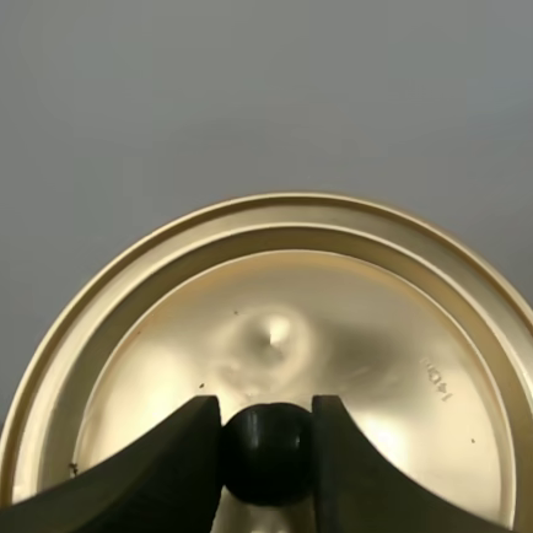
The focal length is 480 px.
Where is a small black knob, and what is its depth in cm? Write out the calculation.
Position in the image: (267, 439)
Endpoints: (265, 404), (265, 505)
Size in the image = 505 − 404 = 101 px
Actual size ≈ 2.5 cm
Depth = focal length × actual size ÷ size in the image = 480 × 2.5 ÷ 101 = 11.9 cm
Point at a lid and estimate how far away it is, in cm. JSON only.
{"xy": [269, 297], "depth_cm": 15.3}
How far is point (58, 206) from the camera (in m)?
0.29
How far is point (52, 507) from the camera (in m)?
0.07
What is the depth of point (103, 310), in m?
0.14
